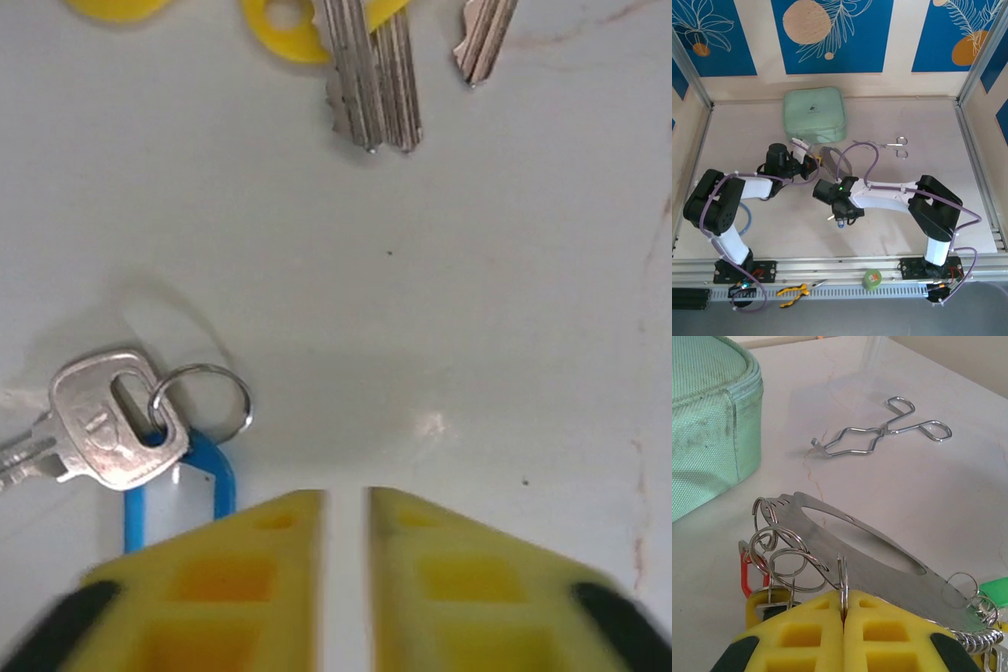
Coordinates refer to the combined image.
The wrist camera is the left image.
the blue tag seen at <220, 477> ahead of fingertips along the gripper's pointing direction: 2 cm
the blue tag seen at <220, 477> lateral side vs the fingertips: left
